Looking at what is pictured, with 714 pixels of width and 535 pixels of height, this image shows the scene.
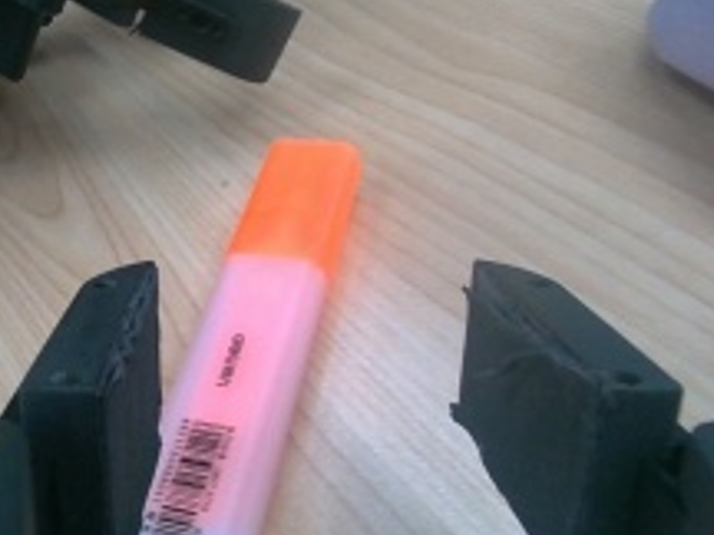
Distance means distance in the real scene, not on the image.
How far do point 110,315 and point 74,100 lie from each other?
178 millimetres

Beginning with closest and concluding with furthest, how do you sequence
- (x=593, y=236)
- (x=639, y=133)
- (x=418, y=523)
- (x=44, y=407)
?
(x=44, y=407) → (x=418, y=523) → (x=593, y=236) → (x=639, y=133)

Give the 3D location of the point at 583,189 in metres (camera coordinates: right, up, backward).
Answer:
(0.054, 0.019, -0.186)

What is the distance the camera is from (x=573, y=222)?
0.179 metres

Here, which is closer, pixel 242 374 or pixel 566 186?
pixel 242 374

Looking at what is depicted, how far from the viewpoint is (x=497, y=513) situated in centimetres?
13.4

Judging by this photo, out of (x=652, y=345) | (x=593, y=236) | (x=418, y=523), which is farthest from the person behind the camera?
(x=593, y=236)

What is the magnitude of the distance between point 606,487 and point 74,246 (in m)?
0.154

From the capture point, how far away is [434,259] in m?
0.175

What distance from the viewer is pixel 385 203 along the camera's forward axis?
7.44 inches

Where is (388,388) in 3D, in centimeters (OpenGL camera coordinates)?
(0.6, -2.5, -15.2)

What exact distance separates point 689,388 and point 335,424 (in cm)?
6.9

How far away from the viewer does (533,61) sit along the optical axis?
0.728 feet

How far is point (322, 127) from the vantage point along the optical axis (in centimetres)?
21.2

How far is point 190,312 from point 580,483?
11.3 centimetres

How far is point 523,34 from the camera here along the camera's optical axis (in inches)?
9.13

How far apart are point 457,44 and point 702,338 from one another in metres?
0.120

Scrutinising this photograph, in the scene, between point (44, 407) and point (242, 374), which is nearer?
point (44, 407)

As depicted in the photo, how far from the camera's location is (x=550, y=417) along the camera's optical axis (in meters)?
0.082

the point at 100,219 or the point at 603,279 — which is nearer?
the point at 603,279

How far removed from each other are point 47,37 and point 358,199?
158 mm

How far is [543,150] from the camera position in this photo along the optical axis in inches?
7.75

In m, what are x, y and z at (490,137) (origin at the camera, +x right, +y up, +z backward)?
(0.035, 0.035, -0.202)
